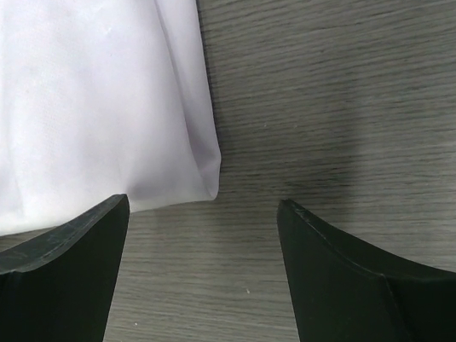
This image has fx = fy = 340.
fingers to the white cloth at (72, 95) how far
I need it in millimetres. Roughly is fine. 84 mm
